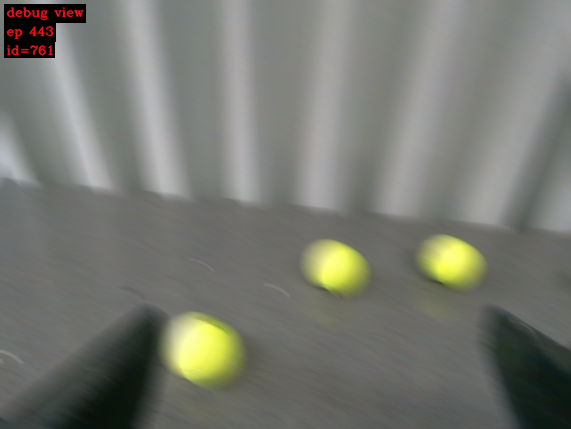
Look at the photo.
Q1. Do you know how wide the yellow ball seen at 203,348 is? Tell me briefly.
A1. To grasp the yellow ball seen at 203,348, the gripper must open about 0.065 m.

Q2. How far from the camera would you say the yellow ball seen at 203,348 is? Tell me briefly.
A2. The yellow ball seen at 203,348 has a depth from the camera of 0.373 m.

